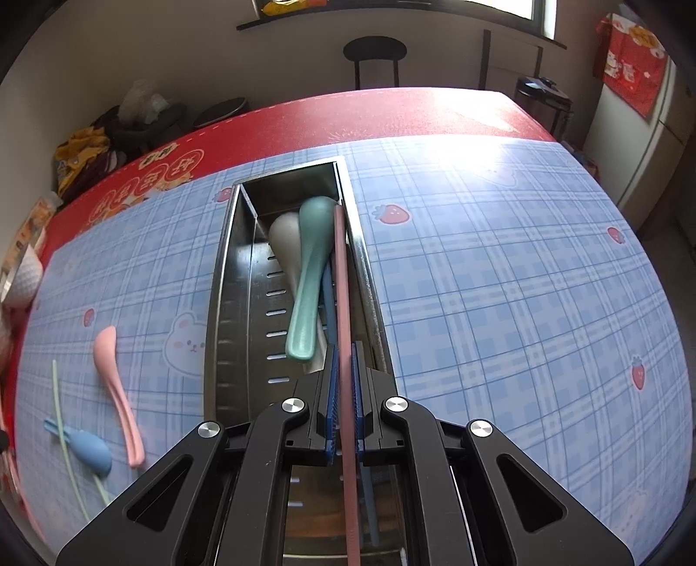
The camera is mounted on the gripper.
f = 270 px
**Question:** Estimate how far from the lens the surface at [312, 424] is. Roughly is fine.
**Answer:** 74 millimetres

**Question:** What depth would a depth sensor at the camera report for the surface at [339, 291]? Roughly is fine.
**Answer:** 140 millimetres

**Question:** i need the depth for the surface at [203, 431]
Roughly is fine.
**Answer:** 62 millimetres

